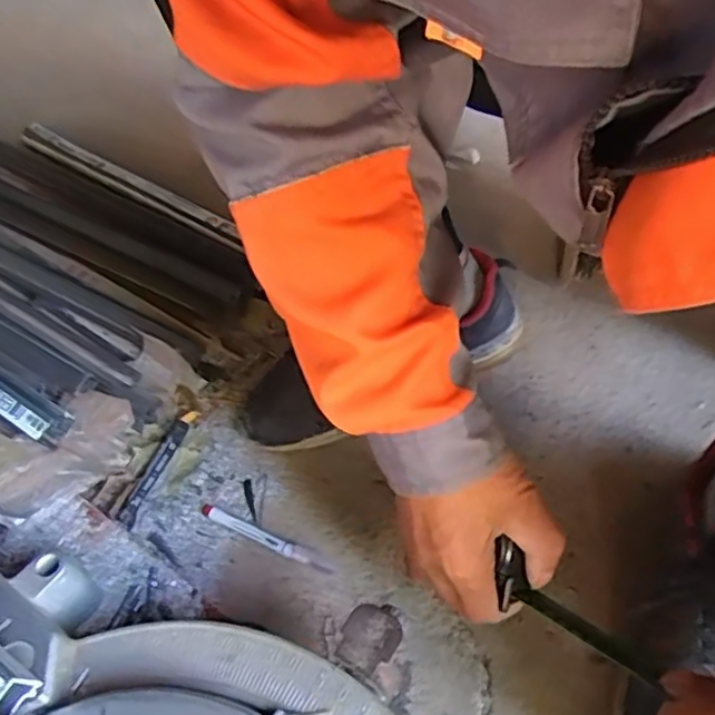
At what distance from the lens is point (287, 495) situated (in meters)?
0.599

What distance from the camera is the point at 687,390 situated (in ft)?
2.101

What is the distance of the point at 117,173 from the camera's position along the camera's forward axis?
100.3 cm

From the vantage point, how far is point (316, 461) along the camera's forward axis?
62.6 centimetres

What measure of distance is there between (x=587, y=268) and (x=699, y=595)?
410 millimetres

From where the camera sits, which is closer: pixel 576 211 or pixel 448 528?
pixel 576 211

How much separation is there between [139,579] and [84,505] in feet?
0.323

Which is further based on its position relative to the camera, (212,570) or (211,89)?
(212,570)

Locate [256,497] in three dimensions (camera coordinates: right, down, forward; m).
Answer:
(-0.088, 0.122, 0.598)

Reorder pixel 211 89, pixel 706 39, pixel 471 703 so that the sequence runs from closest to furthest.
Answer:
pixel 706 39, pixel 211 89, pixel 471 703

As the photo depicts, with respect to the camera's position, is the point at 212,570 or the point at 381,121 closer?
the point at 381,121

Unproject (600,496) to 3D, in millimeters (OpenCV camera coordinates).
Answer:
(200, 114, 566)

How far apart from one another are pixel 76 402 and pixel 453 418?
0.410 metres

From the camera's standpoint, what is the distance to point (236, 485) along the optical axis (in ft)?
2.005

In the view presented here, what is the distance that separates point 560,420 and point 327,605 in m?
0.269

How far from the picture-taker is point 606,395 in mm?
646

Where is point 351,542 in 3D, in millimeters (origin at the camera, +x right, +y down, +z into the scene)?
(-5, 152, 564)

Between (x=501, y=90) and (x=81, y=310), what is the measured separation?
0.582 m

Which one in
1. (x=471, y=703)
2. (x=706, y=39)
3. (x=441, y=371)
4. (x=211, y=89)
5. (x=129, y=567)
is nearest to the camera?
(x=706, y=39)

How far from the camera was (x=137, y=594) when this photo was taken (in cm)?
50.3

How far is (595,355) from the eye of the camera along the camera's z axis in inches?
26.61

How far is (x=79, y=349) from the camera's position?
72.2 centimetres
